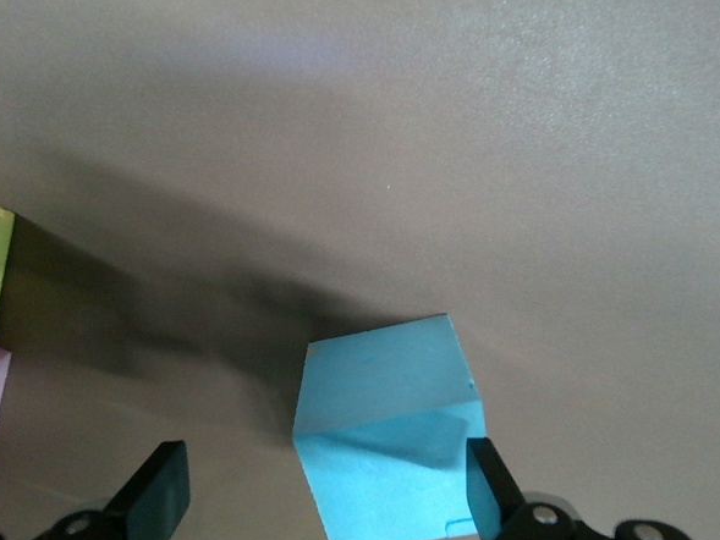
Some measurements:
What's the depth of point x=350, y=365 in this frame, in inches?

About 7in from the camera.

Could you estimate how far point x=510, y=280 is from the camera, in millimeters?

Roughly 188mm.

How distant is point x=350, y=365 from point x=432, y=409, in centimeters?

I'd say 4cm.

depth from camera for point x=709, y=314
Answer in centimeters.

The depth is 20cm.

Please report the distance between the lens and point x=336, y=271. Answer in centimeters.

19cm, roughly.

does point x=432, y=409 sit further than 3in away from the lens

Yes.

